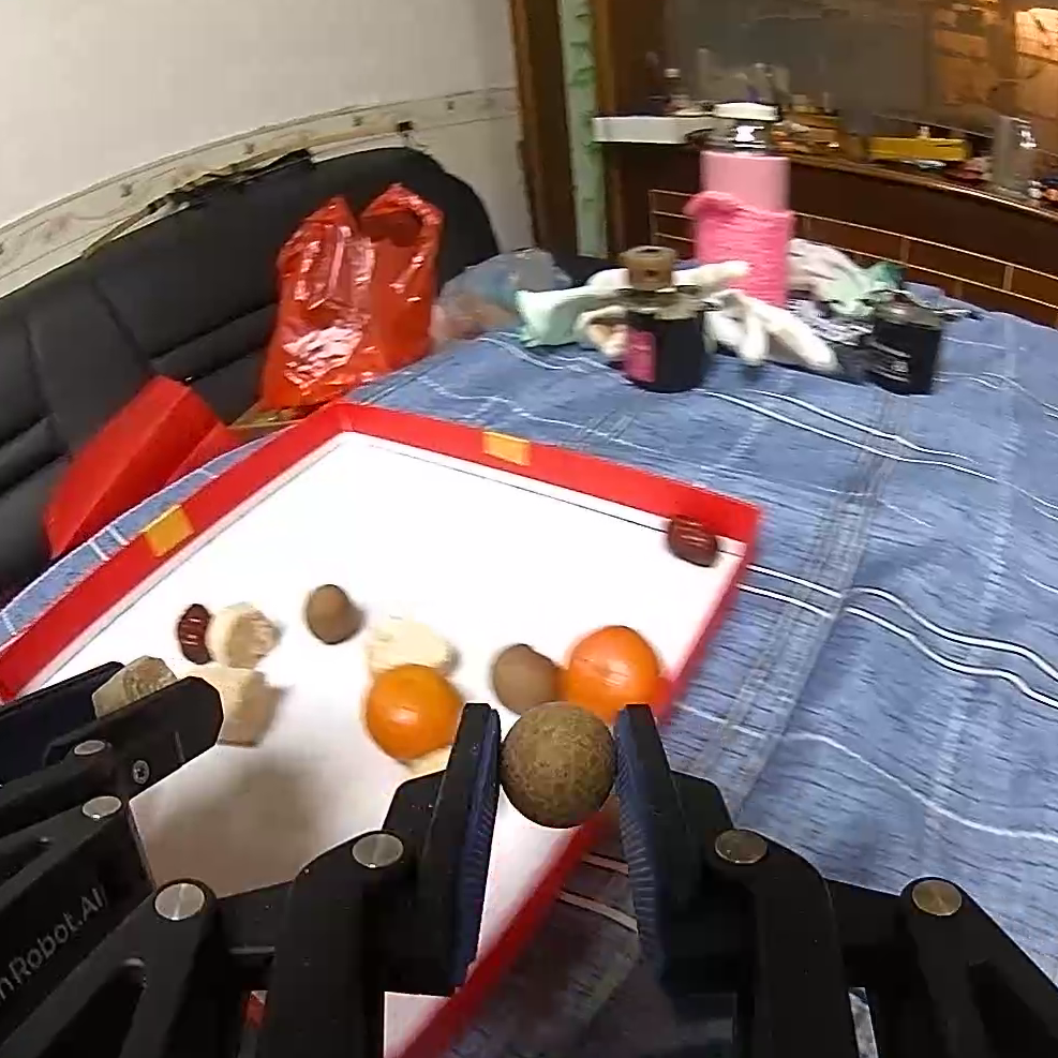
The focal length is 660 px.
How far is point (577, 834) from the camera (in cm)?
17.1
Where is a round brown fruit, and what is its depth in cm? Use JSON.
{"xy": [554, 762], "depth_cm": 11.0}
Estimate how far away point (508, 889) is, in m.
0.177
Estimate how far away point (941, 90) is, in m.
0.876
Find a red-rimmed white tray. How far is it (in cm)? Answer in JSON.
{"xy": [494, 539], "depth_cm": 30.9}
